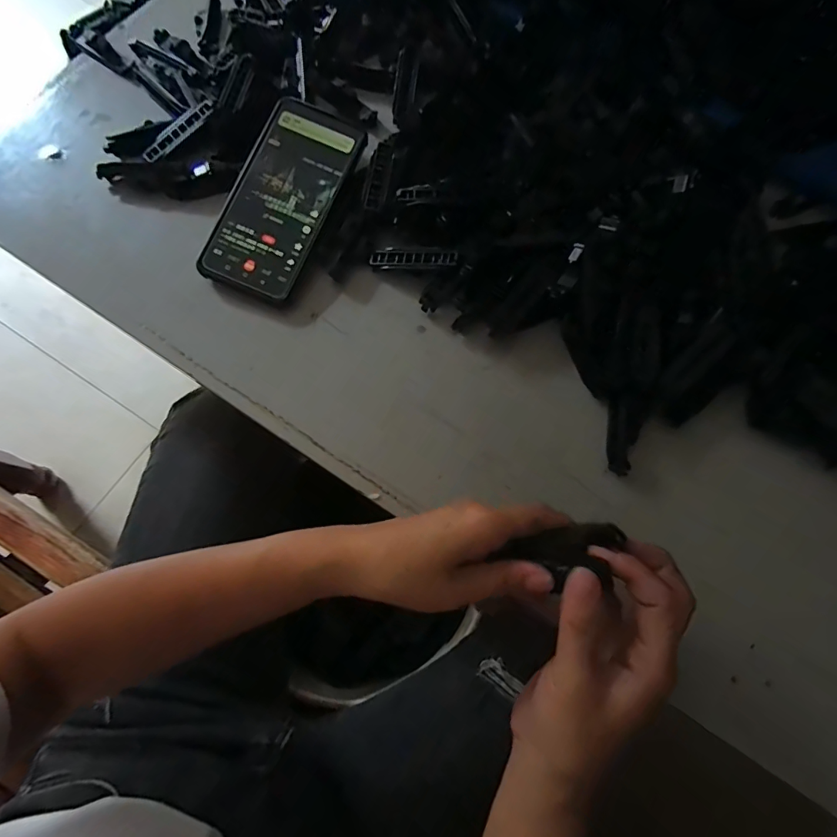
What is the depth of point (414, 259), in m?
0.38
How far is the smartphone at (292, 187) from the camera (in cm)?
38.0
